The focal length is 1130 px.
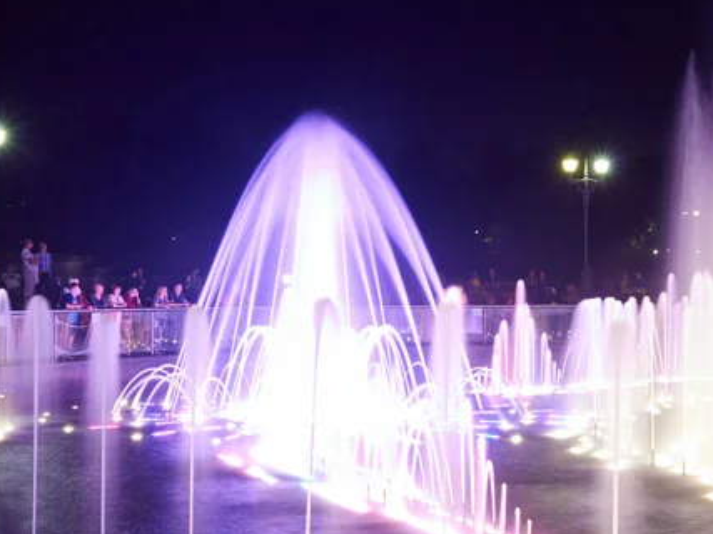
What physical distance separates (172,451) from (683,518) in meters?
6.22

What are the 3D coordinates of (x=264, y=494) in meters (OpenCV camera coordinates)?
(-0.87, 2.17, 10.74)

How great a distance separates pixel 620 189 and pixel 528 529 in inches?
2088

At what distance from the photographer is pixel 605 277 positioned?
48199 millimetres

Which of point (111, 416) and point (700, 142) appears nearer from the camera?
point (111, 416)

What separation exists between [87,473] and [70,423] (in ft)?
13.6

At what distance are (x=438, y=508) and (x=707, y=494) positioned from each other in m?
2.72

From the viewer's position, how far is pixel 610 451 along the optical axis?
13.8m

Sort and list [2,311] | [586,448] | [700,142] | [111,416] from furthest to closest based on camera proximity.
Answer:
[700,142] → [2,311] → [111,416] → [586,448]

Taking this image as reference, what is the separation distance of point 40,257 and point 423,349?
9312 mm

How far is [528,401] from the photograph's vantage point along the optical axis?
1989 centimetres

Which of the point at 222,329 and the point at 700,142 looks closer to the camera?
the point at 222,329

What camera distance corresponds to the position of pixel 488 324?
95.2ft

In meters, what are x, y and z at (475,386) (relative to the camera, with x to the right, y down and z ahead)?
(2.32, 2.34, 22.22)

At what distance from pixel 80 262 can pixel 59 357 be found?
23.1 meters

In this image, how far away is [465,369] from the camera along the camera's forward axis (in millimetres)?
23082

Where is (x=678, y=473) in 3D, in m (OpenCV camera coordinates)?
(3.42, 2.19, 12.11)

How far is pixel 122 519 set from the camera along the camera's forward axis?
9497mm

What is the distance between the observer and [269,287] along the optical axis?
44472 mm

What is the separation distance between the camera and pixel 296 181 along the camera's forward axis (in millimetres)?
21924

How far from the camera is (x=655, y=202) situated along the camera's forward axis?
60.5m

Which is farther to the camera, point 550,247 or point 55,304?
point 550,247

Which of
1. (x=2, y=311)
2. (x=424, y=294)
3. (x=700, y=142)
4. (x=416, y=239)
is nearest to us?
(x=2, y=311)
